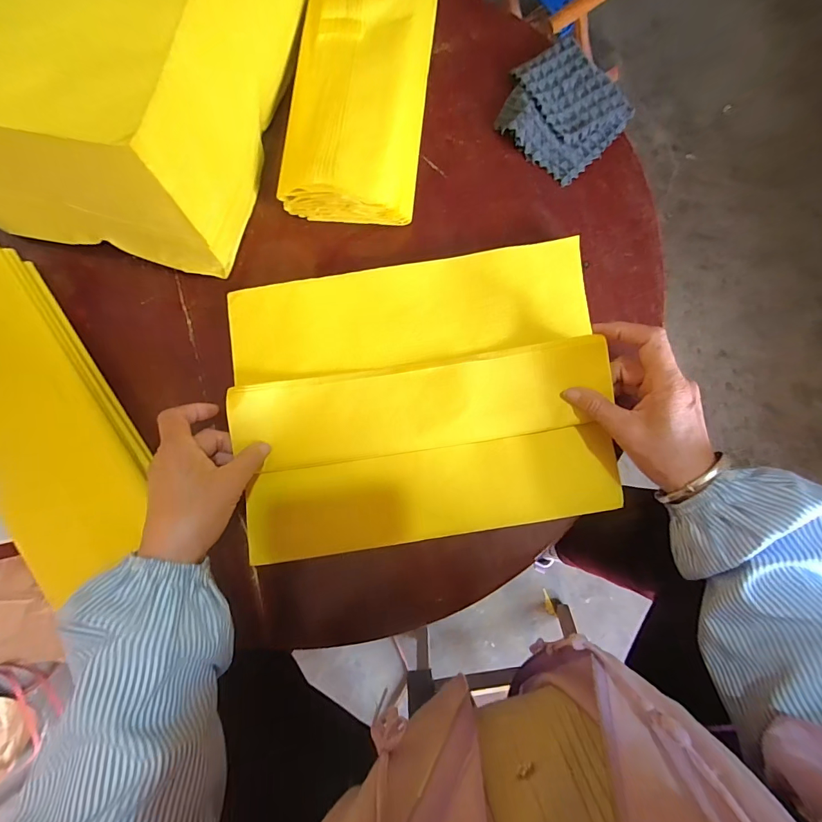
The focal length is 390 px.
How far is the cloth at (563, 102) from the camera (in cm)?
41.8
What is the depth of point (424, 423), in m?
0.358
